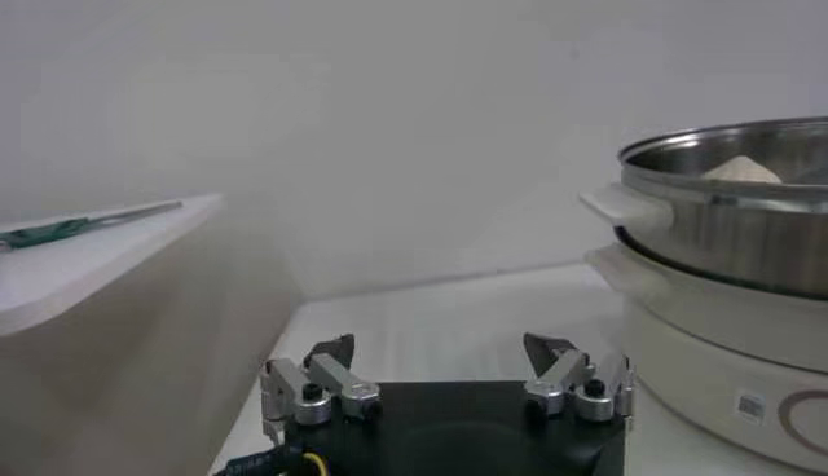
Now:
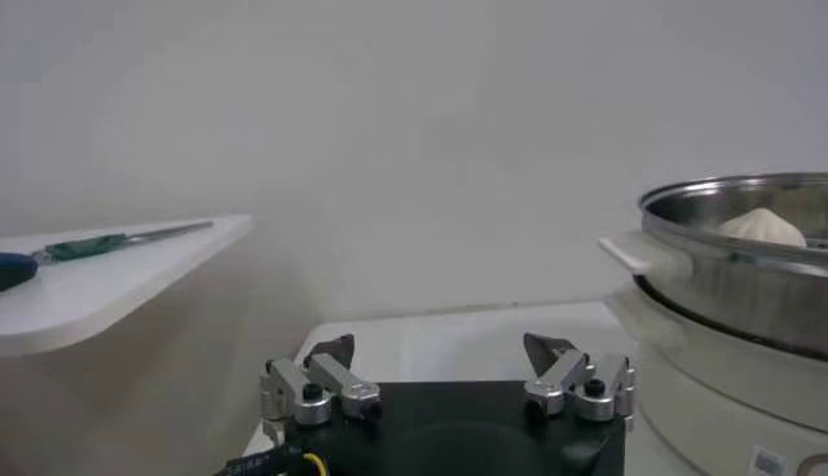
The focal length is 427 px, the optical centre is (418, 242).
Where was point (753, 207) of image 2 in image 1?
[733, 156]
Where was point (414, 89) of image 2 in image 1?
[385, 53]
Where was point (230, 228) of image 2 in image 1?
[201, 206]
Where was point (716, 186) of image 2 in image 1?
[696, 138]
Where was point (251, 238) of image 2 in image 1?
[226, 218]
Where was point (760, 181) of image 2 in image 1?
[739, 131]
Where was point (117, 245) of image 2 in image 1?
[79, 229]
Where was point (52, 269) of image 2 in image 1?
[8, 256]
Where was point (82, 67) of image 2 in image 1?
[25, 43]
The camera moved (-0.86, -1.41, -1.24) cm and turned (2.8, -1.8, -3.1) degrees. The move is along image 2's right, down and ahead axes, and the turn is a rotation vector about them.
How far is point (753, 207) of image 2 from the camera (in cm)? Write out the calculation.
Same point in image 1: (733, 156)
Lens distortion: small
Without the rotation = (733, 156) rotated by (-2.8, 1.8, 3.1) degrees = (755, 193)
Shift in y = 193 - 207 = -14 px
Pixels from centre = 193 - 242 = -49 px
Depth = (focal length * move down - pixels from centre * move ahead) / shift = (427 * (-1.41) - (-49) * (-1.24)) / (-14) = (-602.07 - 60.76) / (-14) = -662.83 / (-14) = 47.3 cm
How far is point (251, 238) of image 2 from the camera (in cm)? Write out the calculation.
Same point in image 1: (226, 218)
Lens distortion: small
Without the rotation = (226, 218) rotated by (-2.8, 1.8, 3.1) degrees = (243, 229)
Shift in y = 229 - 238 = -9 px, too small to triangulate
Depth by eye ≈ 68.9 cm
